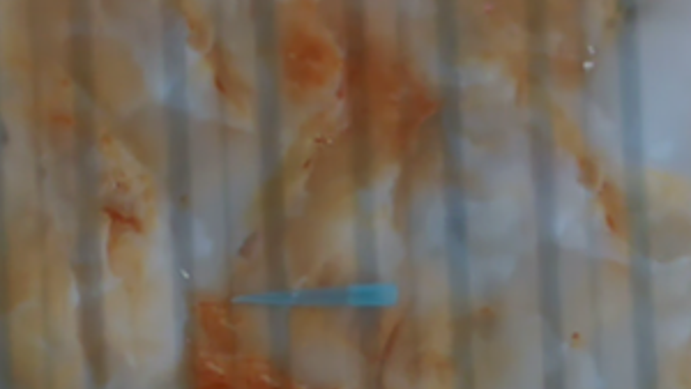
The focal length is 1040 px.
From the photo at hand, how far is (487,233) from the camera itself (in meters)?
0.47

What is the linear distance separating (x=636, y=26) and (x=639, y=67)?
1.9 centimetres

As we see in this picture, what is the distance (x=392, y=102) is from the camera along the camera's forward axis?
47.2 cm

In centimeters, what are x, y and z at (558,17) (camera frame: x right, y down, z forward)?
(9.3, -7.8, 48.9)

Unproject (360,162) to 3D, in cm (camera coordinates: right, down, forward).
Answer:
(0.6, -1.4, 46.6)

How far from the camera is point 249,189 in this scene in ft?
1.50

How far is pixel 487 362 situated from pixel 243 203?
128mm

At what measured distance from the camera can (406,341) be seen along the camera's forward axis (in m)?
0.46

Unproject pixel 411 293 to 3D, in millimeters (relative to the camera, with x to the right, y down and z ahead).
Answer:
(29, 44, 464)

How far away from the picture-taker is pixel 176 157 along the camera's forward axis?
1.483 feet

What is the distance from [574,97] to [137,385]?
0.761ft

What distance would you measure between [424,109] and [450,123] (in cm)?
1.3

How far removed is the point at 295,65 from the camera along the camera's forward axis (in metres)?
0.47

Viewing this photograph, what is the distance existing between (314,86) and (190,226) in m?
0.08

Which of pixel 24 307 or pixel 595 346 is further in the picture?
pixel 595 346

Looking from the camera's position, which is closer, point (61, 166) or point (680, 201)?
point (61, 166)

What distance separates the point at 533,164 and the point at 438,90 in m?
0.05

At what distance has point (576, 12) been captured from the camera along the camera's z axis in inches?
19.32

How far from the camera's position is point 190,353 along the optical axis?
17.44 inches

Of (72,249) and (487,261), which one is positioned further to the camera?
(487,261)

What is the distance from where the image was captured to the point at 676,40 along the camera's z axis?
49.7 centimetres
